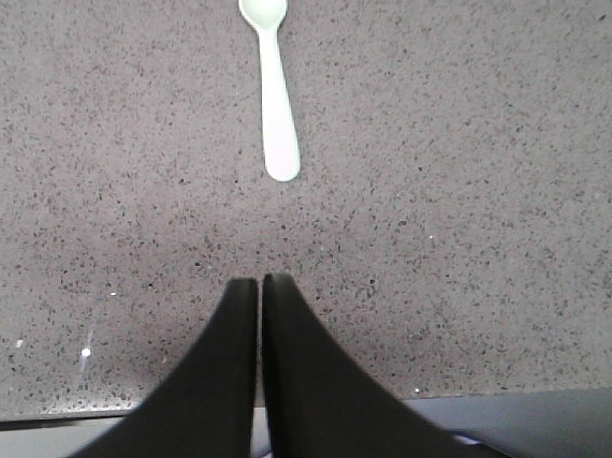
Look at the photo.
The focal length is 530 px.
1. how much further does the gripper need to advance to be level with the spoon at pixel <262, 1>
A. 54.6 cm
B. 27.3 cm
B. 27.3 cm
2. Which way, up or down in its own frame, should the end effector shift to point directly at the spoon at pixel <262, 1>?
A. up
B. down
A. up
